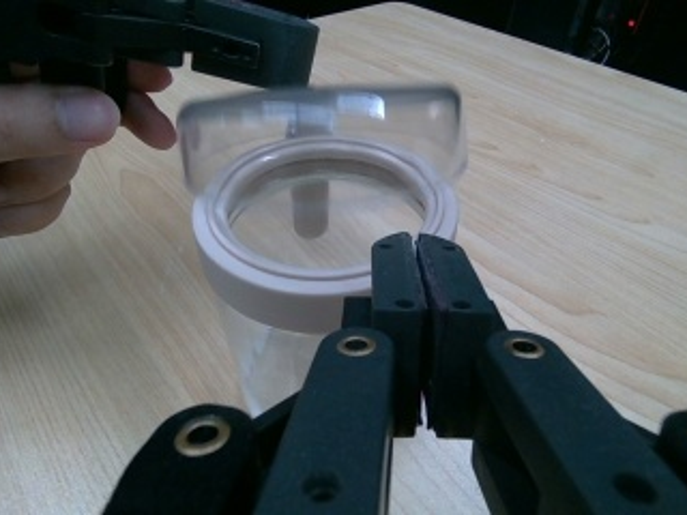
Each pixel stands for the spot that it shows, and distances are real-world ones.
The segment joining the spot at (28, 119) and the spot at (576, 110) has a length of 39.7 centimeters.
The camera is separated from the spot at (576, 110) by 39.4 centimeters.
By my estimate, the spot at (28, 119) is 14.6 centimeters from the camera.
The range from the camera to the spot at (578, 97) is 41.3 centimeters.
